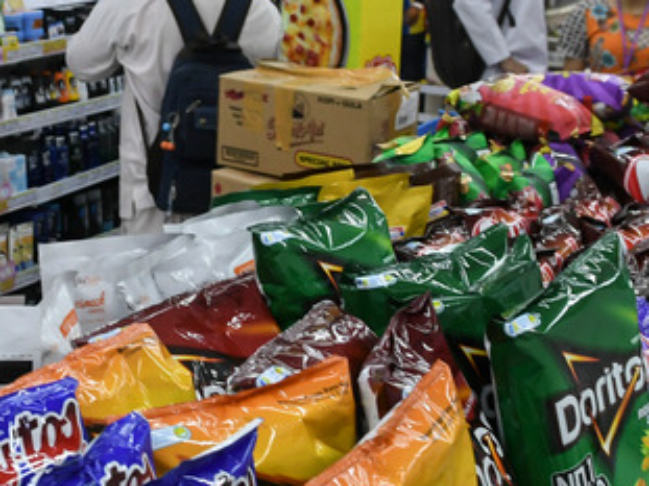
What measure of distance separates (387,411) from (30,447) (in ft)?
1.15

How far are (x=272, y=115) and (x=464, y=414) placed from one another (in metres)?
1.61

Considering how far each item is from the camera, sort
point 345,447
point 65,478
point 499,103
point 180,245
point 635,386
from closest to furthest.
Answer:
point 65,478
point 345,447
point 635,386
point 180,245
point 499,103

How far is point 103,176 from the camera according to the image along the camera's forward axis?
5.55 metres

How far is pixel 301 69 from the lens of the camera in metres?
3.02

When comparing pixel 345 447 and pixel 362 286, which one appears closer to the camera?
pixel 345 447

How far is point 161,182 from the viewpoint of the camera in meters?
3.81

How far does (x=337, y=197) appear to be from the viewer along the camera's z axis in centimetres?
199

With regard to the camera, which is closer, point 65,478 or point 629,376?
point 65,478

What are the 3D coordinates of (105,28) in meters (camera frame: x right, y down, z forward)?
(-0.68, -0.67, 4.05)

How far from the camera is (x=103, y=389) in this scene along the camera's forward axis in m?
1.26

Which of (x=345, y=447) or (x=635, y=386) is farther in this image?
(x=635, y=386)

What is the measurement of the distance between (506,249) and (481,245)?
0.10 feet

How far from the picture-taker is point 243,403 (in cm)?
121

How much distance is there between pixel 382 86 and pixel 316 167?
0.22 metres

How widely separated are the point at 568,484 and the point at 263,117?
5.14 feet

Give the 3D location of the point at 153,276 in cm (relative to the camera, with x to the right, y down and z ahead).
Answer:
(-23, 4, 175)

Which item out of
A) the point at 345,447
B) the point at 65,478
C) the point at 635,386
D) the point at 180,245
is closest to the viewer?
the point at 65,478

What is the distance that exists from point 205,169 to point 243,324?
221cm

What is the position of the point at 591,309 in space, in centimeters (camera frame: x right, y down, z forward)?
(28, 7, 141)

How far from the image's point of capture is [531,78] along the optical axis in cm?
272

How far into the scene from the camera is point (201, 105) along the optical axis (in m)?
3.66

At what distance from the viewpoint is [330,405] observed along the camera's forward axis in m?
1.22
